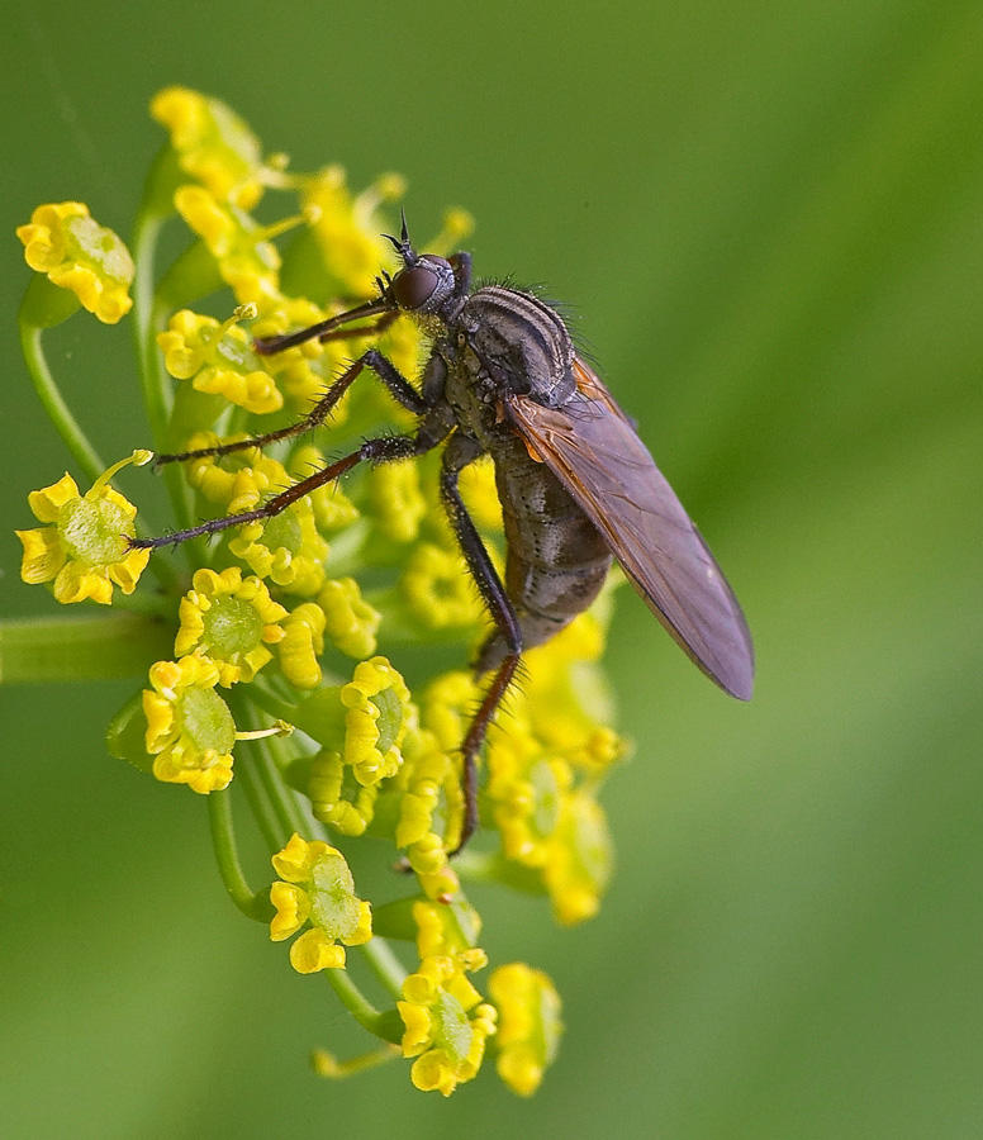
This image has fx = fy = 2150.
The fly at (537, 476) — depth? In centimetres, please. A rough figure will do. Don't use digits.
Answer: Five centimetres
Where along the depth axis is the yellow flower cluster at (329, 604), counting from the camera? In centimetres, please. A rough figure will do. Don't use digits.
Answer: Five centimetres
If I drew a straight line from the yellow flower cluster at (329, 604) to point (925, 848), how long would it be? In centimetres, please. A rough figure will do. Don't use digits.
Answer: Three centimetres
